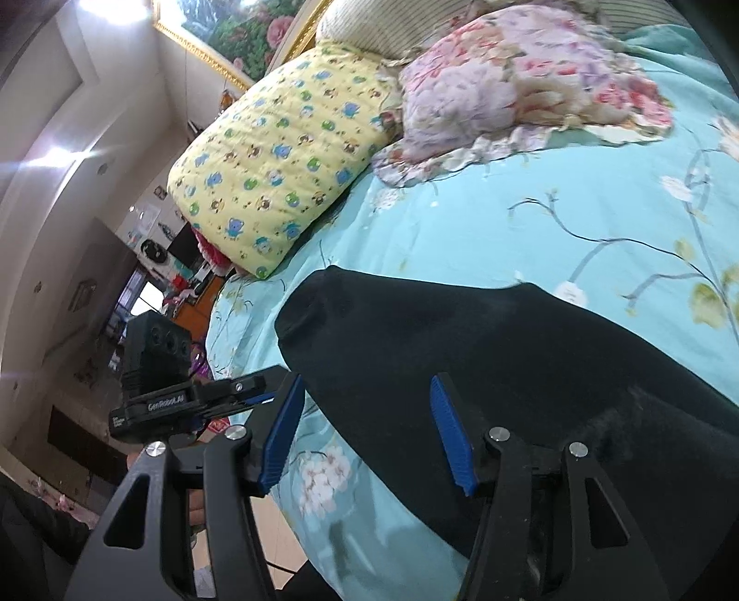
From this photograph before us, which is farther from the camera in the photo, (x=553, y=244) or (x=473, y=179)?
(x=473, y=179)

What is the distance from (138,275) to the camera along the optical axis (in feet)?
11.720

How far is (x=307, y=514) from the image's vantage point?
204 millimetres

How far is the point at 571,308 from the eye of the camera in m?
0.146

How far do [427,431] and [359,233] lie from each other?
0.309 m

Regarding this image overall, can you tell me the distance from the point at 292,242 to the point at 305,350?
0.269 m

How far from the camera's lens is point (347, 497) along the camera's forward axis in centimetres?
19.2

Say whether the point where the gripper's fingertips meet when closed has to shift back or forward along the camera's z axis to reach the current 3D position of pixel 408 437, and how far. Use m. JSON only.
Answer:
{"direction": "forward", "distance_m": 0.058}

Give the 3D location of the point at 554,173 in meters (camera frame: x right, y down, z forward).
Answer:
(0.192, -0.135, 0.223)

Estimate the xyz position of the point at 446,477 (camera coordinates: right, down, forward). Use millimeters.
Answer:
(50, 108, 151)

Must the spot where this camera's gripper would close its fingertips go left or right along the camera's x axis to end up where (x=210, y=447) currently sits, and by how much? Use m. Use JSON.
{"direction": "left", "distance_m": 0.047}

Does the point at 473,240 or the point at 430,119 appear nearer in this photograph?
the point at 473,240

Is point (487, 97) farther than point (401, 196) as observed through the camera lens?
No

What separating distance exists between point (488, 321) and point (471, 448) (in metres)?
0.138

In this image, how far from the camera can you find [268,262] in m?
0.496

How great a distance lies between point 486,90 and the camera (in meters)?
0.268

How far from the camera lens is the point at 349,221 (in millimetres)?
472

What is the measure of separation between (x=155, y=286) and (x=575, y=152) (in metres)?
4.965

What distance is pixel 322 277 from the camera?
14.00 inches

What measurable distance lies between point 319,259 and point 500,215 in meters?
0.299

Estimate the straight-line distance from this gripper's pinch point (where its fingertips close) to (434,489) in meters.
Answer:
0.093

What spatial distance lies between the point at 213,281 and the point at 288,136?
7.647 feet

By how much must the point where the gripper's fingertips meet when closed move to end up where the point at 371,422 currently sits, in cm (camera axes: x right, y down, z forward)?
(0.2, 5.7, 8.6)

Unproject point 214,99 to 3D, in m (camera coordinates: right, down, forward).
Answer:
(-1.020, -1.367, 1.316)

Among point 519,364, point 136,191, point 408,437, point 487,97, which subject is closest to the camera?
point 519,364

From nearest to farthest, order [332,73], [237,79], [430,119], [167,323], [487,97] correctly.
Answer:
[167,323], [487,97], [430,119], [332,73], [237,79]

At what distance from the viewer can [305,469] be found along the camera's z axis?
240 mm
